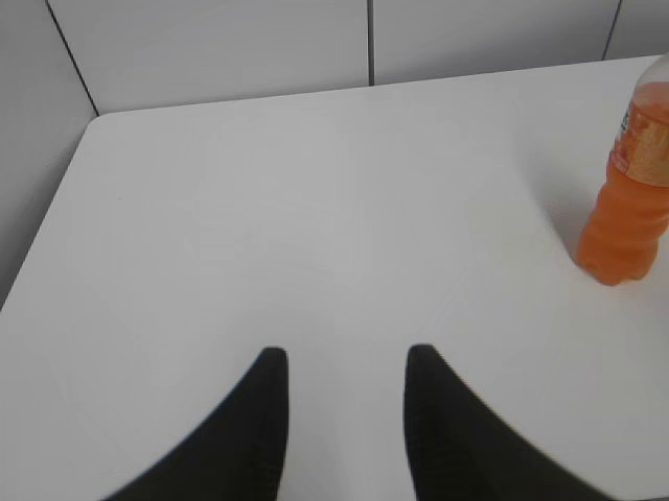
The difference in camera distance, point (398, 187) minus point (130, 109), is -17.5 centimetres.
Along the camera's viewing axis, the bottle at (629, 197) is 39.9 centimetres out.
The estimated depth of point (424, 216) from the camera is 52.3 centimetres.
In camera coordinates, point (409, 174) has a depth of 57.3 centimetres.
